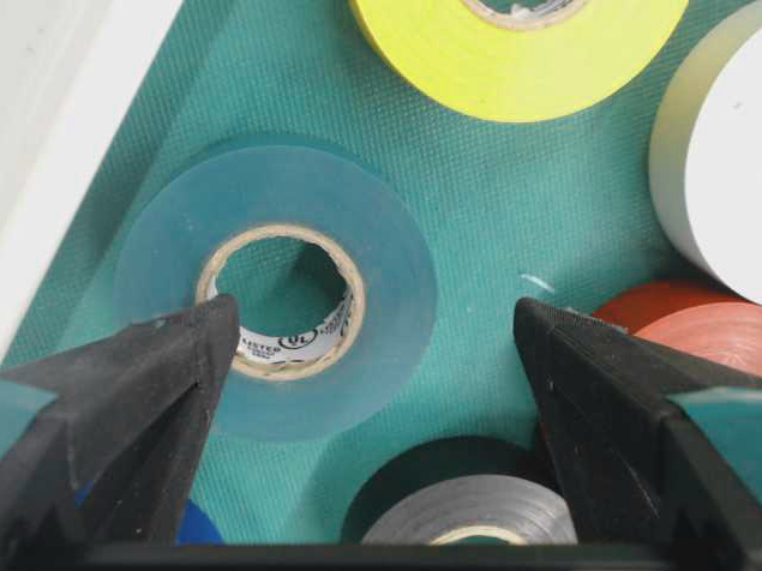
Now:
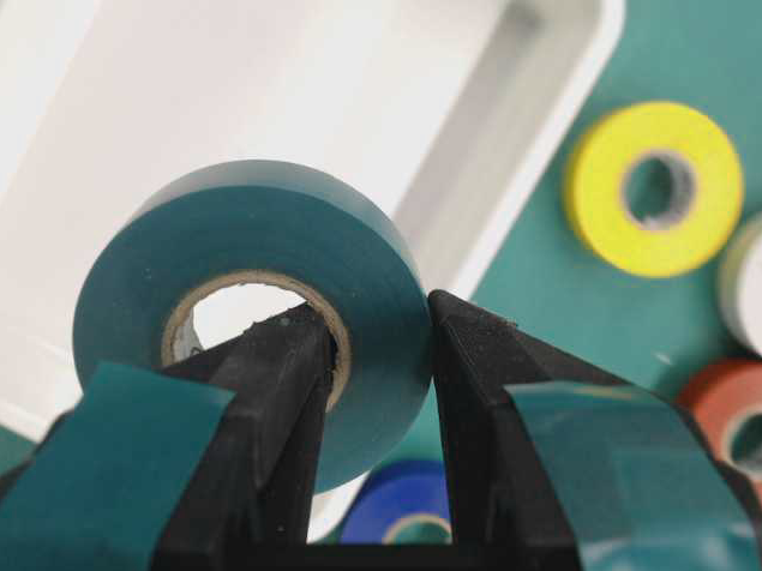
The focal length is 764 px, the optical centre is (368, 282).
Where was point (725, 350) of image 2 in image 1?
[655, 267]
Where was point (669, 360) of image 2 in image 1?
[548, 285]
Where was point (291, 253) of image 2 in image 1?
moved
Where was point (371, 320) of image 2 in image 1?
moved
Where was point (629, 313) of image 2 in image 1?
[478, 200]
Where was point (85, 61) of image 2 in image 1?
out of view
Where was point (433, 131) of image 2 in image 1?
out of view
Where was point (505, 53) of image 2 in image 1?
out of view
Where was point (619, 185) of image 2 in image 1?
out of view
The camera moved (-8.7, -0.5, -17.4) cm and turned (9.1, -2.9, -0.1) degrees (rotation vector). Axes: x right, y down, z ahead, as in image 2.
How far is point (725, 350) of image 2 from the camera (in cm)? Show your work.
In image 1: (655, 267)
Lens distortion: small
Corrected for the turn = (655, 267) rotated by (-9.1, 2.9, 0.1) degrees = (703, 391)
Shift in y = 391 − 350 = 41 px
Pixels from centre = 391 − 282 = 109 px
Depth = (focal length × move down − pixels from centre × move ahead) / shift = (764 × (-0.5) − 109 × (-17.4)) / 41 = (-382 − (-1896.6)) / 41 = 1514.6 / 41 = 36.9 cm
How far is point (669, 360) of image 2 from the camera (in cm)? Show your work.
In image 1: (548, 285)
Lens distortion: small
Corrected for the turn = (548, 285) rotated by (-9.1, 2.9, 0.1) degrees = (592, 409)
Shift in x = 592 − 669 = -77 px
Pixels from centre = 592 − 368 = 224 px
Depth = (focal length × move right − pixels from centre × move ahead) / shift = (764 × (-8.7) − 224 × (-17.4)) / (-77) = (-6646.8 − (-3897.6)) / (-77) = -2749.2 / (-77) = 35.7 cm
